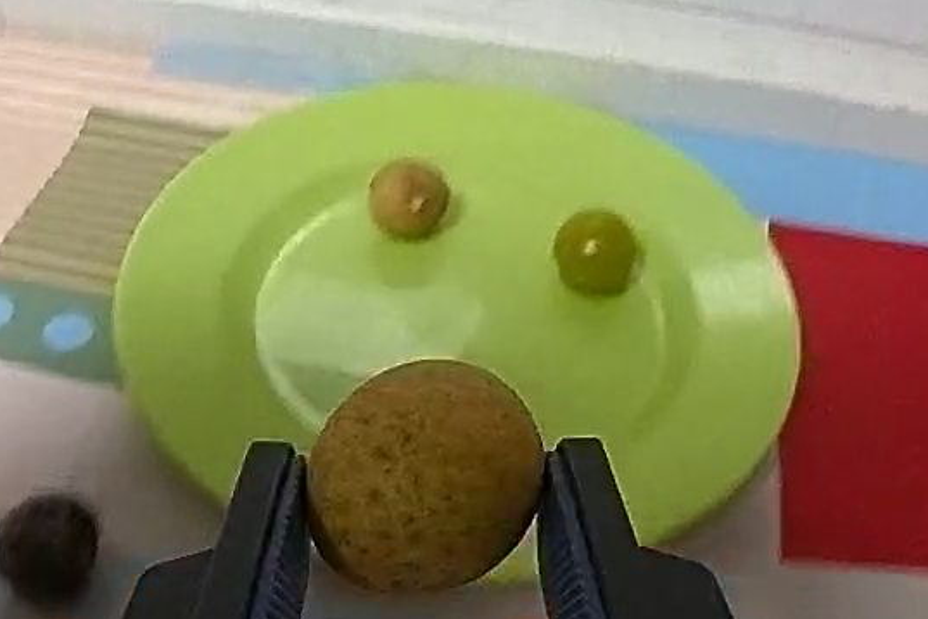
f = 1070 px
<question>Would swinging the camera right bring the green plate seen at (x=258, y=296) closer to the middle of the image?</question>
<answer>No</answer>
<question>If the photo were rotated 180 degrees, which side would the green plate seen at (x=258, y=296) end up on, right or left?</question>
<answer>Right</answer>
